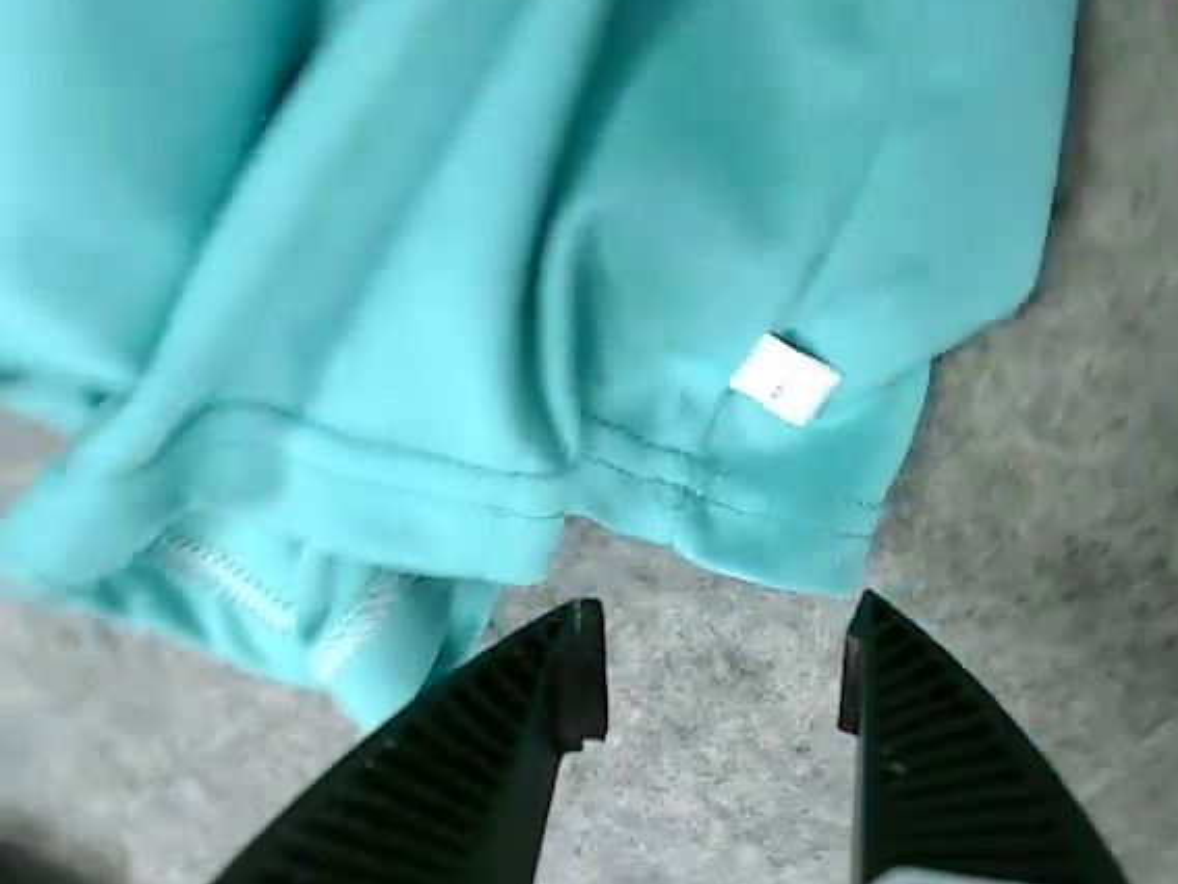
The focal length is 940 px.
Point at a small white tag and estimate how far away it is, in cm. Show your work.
Position in the image: (782, 380)
Opposite edges: (749, 355), (823, 405)
Size in pixels = √((823 − 749)² + (405 − 355)²) = 89 px
True size ≈ 1.6 cm
Distance from the camera = focal length × true size ÷ size in pixels = 940 × 1.6 ÷ 89 = 16.9 cm
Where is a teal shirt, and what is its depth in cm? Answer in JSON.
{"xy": [519, 237], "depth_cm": 14.4}
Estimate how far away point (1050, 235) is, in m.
0.165
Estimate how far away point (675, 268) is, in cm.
15.6
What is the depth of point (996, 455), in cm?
17.8
